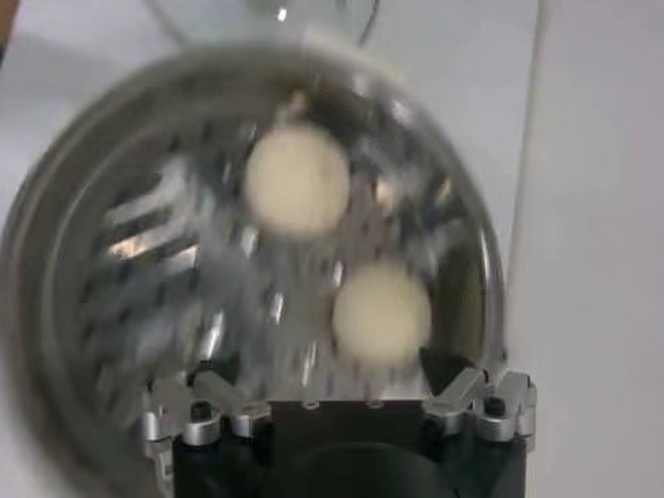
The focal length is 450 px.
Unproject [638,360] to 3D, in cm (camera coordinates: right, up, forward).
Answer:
(38.2, -13.9, 56.7)

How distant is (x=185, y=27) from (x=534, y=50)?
465mm

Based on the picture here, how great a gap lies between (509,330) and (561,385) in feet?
0.294

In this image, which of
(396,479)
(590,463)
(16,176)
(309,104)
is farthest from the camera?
(590,463)

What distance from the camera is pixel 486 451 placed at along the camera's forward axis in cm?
14.6

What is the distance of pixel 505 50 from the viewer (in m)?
0.614

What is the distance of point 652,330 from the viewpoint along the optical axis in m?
0.577

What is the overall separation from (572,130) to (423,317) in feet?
1.352

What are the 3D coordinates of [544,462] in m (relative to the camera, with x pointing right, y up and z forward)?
(0.247, -0.248, 0.522)

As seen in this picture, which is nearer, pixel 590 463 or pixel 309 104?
pixel 309 104

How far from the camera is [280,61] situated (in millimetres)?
281

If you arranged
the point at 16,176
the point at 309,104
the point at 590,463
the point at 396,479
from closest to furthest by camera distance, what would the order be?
1. the point at 396,479
2. the point at 309,104
3. the point at 16,176
4. the point at 590,463

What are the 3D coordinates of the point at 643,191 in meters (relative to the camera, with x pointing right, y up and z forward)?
(0.399, 0.074, 0.588)

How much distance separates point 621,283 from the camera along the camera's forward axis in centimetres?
57.3

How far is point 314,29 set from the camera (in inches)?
20.73

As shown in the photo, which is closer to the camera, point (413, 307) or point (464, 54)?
point (413, 307)

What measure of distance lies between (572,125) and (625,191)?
0.352ft

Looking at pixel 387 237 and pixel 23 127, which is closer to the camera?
pixel 387 237

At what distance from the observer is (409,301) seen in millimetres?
316

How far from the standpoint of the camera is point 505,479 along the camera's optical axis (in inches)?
5.40

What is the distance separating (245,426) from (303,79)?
0.737 ft

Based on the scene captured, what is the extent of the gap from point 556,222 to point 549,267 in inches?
2.24

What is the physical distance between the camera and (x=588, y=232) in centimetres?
56.9
